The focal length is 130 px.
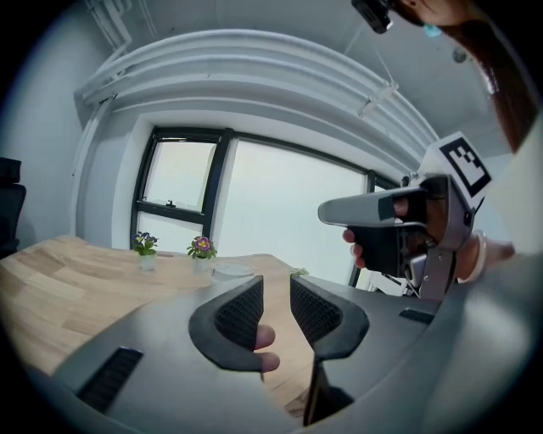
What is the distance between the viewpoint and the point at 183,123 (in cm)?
94.8

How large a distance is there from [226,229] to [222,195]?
323 millimetres

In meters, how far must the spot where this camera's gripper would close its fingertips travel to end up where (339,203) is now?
0.086

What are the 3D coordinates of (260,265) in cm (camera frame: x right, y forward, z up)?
(-7.4, 68.9, -28.3)

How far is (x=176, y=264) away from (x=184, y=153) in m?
1.121

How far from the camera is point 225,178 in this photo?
1.135m

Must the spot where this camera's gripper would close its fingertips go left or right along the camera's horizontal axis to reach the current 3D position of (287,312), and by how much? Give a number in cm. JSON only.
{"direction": "right", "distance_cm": 3.3}

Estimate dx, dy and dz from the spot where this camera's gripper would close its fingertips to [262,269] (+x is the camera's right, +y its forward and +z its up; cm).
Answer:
(-6.8, 52.6, -23.1)

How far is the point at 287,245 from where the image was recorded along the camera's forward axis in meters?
1.251

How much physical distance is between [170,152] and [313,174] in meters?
1.508

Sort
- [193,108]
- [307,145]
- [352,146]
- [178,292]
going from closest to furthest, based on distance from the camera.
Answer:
[178,292]
[193,108]
[352,146]
[307,145]

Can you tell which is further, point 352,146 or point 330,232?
point 330,232

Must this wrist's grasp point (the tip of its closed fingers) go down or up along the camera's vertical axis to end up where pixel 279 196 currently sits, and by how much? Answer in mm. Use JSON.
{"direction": "up", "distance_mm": 241}

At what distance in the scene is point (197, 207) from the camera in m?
1.113

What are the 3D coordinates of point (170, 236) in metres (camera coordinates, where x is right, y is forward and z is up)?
(-1.045, 1.074, -0.207)

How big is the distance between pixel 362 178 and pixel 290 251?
4.043ft

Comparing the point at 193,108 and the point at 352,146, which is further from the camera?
the point at 352,146

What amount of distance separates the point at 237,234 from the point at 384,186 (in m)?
1.896

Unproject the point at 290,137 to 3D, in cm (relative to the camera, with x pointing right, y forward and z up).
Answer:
(15.6, 110.0, 74.0)

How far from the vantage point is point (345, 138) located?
3.184ft

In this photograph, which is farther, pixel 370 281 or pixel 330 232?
pixel 330 232

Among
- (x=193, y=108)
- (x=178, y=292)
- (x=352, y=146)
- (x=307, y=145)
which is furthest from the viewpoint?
(x=307, y=145)

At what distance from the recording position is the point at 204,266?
0.488m

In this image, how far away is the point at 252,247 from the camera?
1.210 meters

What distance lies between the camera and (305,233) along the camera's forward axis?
127.0cm

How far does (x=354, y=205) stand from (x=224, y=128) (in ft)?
4.520

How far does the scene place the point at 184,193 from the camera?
108.9cm
